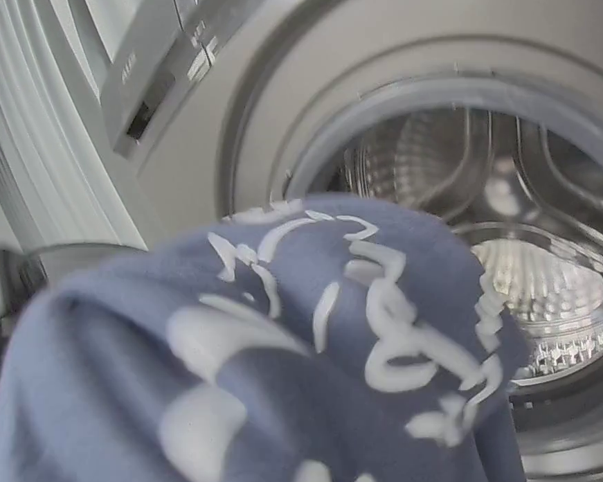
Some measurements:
camera range to pixel (x=394, y=7) (m) = 0.192
nearer the camera, pixel (x=158, y=205) or pixel (x=356, y=81) = pixel (x=356, y=81)
pixel (x=87, y=107) range from camera (m) = 1.292
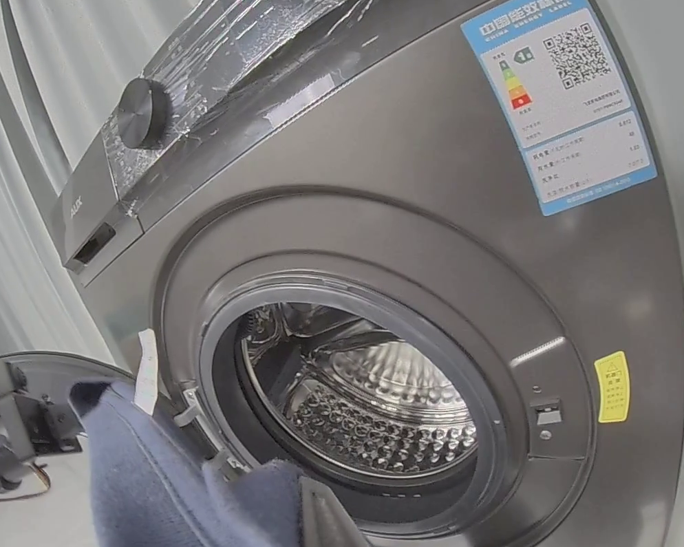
camera range to pixel (x=42, y=265) (m) = 1.214
pixel (x=557, y=483) range from camera (m) = 0.249
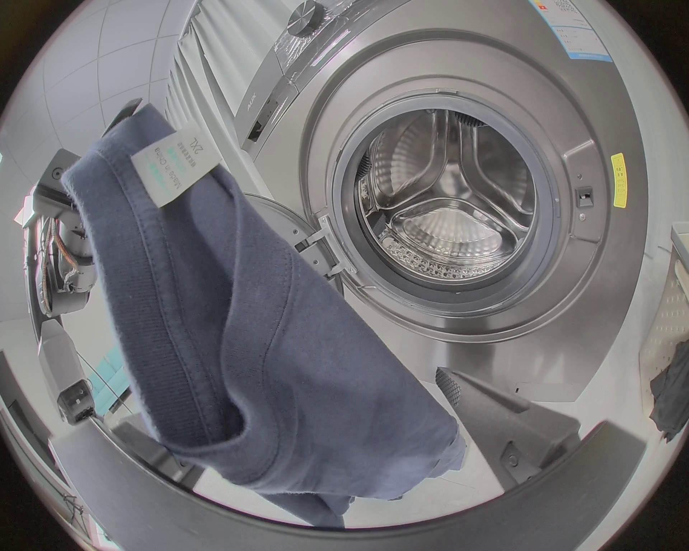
camera range to pixel (x=480, y=282) (m) = 0.292
pixel (x=422, y=198) range from camera (m) = 0.497
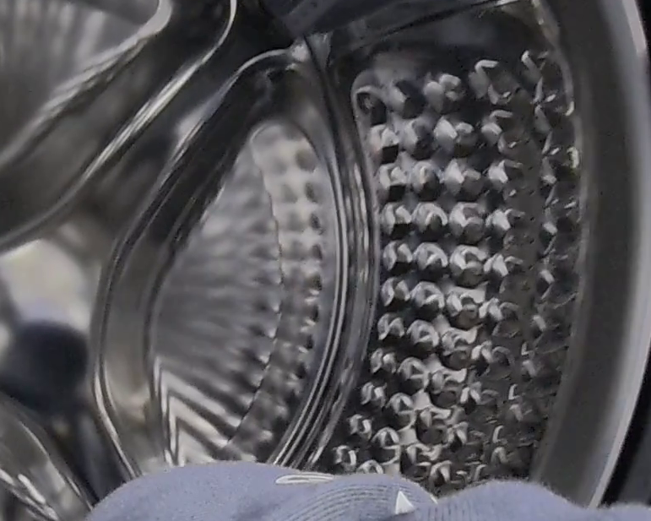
camera range to pixel (x=213, y=233) (m) = 0.280
pixel (x=96, y=145) range from camera (m) = 0.225
